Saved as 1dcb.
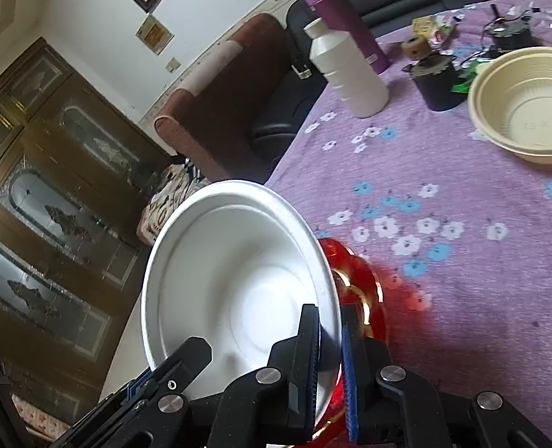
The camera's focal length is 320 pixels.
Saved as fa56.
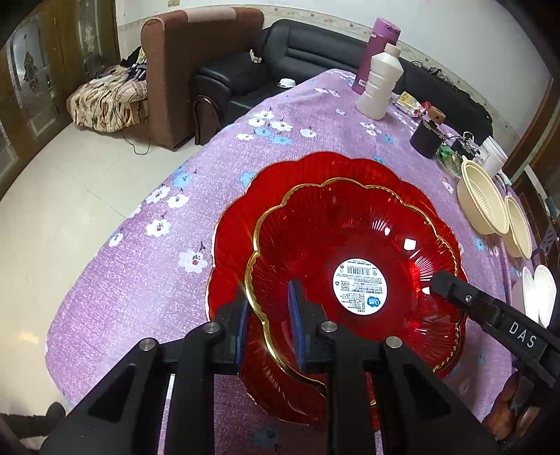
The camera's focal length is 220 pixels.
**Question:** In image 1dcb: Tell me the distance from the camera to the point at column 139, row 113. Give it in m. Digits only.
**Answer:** 3.10

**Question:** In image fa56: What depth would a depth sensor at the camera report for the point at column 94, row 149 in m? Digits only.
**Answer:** 1.27

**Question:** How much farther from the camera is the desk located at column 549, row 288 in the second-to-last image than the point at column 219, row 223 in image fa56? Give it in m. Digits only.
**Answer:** 0.03

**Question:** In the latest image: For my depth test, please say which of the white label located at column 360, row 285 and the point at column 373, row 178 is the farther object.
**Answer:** point at column 373, row 178

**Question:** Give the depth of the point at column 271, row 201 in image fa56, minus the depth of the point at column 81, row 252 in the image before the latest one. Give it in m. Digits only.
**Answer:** -2.52

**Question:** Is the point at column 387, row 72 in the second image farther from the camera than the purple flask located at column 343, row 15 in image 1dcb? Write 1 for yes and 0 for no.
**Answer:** 0

